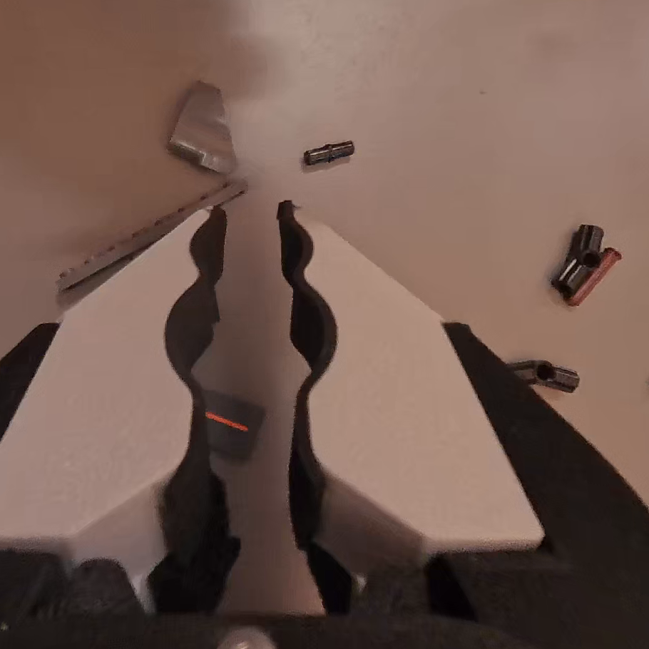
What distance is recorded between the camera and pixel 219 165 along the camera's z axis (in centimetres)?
17.2

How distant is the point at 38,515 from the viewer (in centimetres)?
6.4

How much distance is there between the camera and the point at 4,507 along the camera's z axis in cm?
6.4

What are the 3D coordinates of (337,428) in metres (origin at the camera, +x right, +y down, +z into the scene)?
(0.001, 0.013, 0.079)

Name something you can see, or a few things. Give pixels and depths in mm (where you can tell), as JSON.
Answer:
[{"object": "black pin", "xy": [328, 154], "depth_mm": 182}, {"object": "grey curved panel", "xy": [202, 130], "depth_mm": 169}, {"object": "tabletop", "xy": [458, 41], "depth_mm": 200}, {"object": "long grey beam", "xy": [146, 241]}]

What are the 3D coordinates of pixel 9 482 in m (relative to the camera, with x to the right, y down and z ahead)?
(-0.038, 0.019, 0.067)

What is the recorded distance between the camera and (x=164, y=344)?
3.45 inches

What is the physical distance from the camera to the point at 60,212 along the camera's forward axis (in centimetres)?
16.6

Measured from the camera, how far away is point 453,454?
0.077 metres

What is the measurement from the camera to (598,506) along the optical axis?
74 mm

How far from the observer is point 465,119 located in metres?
0.200
